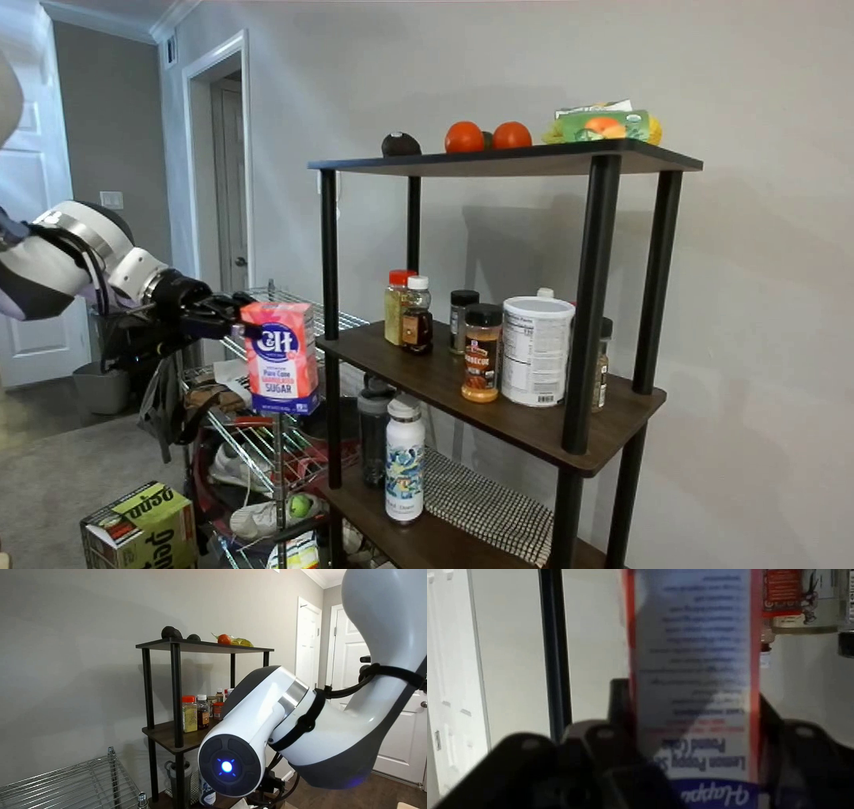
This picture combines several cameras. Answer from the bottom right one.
Which is the closer of the two, the point at column 811, row 796 or the point at column 633, row 585?
(1) the point at column 811, row 796
(2) the point at column 633, row 585
Answer: (1)
Distance of the point at column 603, row 745 from camera < 0.2 m?
(1) No
(2) Yes
Answer: (2)
Is the point at column 738, row 676 more in the foreground than the point at column 581, row 674?
(1) No
(2) Yes
Answer: (2)
How far away from the viewer does the point at column 469, row 702 sit?
(1) 1.013 m
(2) 3.582 m
(3) 1.905 m
Answer: (3)
